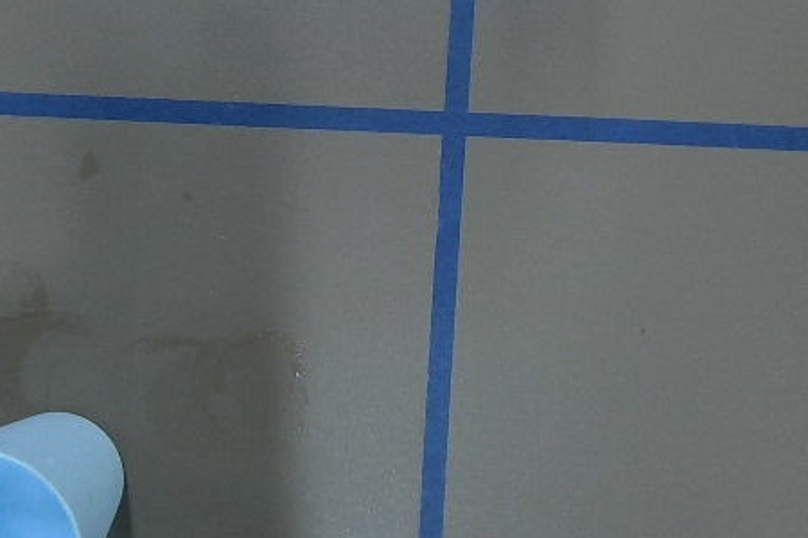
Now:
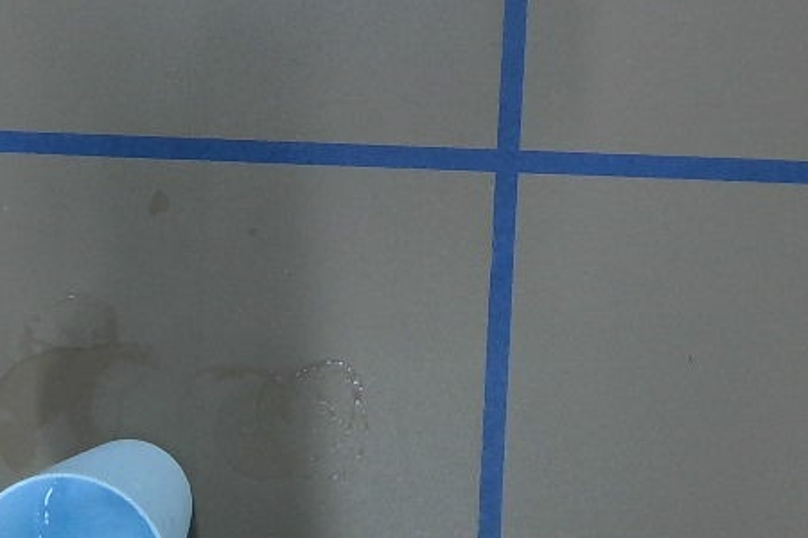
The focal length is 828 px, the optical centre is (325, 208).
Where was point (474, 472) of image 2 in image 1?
[417, 448]
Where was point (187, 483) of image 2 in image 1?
[118, 457]
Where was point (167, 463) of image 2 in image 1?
[96, 437]
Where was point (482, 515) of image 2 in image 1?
[424, 492]
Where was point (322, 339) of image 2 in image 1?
[260, 309]
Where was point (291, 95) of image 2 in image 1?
[228, 53]
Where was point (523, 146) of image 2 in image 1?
[471, 108]
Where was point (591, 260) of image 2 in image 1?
[541, 229]
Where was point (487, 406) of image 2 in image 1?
[431, 379]
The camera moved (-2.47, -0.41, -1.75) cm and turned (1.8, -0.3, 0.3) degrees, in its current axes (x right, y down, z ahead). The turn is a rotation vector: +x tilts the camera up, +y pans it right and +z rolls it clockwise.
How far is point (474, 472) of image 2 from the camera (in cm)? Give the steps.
In image 1: (417, 448)
Lens distortion: small
With the camera's turn undone = (417, 448) rotated by (-1.8, 0.3, -0.3) degrees = (424, 476)
Parallax in x = 424 − 474 = -50 px
Pixels from centre = 424 − 325 = 99 px
Depth = (focal length × move right − pixels from centre × move ahead) / parallax = (828 × (-2.47) − 99 × (-1.75)) / (-50) = (-2045.16 − (-173.25)) / (-50) = -1871.91 / (-50) = 37.4 cm
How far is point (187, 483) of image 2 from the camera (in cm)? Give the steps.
In image 1: (118, 457)
Lens distortion: small
With the camera's turn undone = (118, 457) rotated by (-1.8, 0.3, -0.3) degrees = (122, 486)
Parallax in x = 122 − 187 = -65 px
Pixels from centre = 122 − 325 = -203 px
Depth = (focal length × move right − pixels from centre × move ahead) / parallax = (828 × (-2.47) − (-203) × (-1.75)) / (-65) = (-2045.16 − 355.25) / (-65) = -2400.41 / (-65) = 36.9 cm
